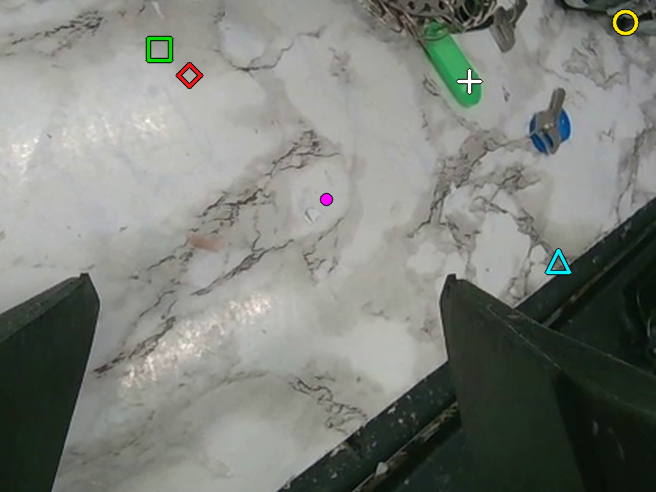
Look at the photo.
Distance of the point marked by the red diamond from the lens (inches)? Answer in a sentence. The distance from the camera to the point marked by the red diamond is 8.3in.
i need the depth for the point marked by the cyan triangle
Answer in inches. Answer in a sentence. Relative to the camera, the point marked by the cyan triangle sits at a depth of 14.4in.
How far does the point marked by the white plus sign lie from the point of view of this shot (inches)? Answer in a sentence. The estimated depth of the point marked by the white plus sign from the camera is 12.6in.
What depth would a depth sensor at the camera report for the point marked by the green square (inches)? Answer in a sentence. The point marked by the green square is at a depth of 8.0in.
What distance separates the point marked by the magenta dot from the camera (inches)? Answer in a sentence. The point marked by the magenta dot has a depth from the camera of 9.8in.
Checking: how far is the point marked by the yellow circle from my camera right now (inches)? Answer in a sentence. Measured from the camera, the point marked by the yellow circle is 18.5in away.
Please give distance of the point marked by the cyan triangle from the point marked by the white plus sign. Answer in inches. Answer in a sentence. Taking depth into account, the point marked by the cyan triangle and the point marked by the white plus sign are 4.8in apart.
